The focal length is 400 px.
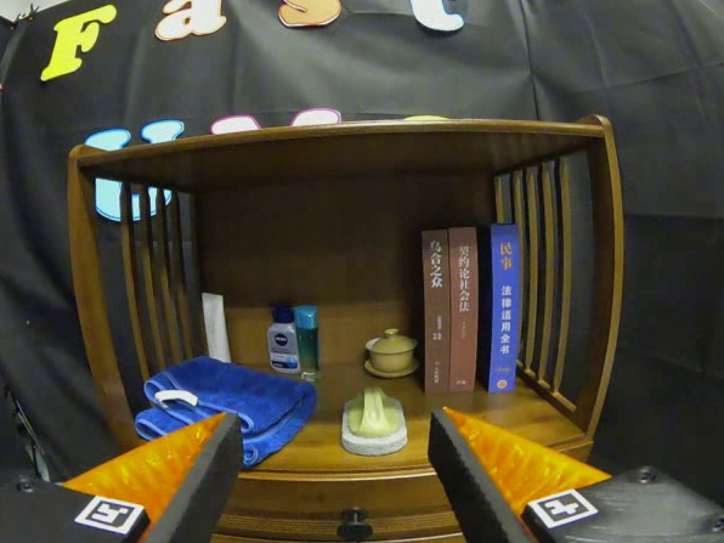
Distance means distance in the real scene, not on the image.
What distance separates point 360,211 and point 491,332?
308mm

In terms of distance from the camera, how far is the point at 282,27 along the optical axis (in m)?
0.926

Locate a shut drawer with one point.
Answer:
(303, 508)

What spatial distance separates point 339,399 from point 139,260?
34.9cm

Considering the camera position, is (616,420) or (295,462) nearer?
(295,462)

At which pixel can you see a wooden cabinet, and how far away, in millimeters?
[345, 289], 667 millimeters

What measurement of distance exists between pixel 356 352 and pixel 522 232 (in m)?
0.357

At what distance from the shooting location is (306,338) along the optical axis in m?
0.596

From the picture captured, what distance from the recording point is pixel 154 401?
0.399m

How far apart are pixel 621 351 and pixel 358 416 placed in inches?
31.47

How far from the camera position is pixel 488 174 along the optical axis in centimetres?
64.8

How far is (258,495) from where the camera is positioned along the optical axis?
0.349m

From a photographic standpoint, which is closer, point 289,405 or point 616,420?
point 289,405

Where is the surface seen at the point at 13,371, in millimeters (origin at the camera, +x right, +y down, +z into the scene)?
(-1106, 389, 870)

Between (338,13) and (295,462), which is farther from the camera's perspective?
(338,13)

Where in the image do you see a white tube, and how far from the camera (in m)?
[215, 326], 0.593 m

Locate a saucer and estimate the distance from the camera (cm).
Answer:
(392, 371), 59.6 cm

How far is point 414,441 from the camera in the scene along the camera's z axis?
0.415m

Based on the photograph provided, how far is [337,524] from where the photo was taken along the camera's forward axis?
35.4 cm

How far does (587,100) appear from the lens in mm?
871

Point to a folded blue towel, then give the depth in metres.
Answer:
(220,400), 0.411 metres

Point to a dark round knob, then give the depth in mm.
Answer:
(354, 525), 339 mm

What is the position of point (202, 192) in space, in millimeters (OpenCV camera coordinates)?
(-274, -155, 634)
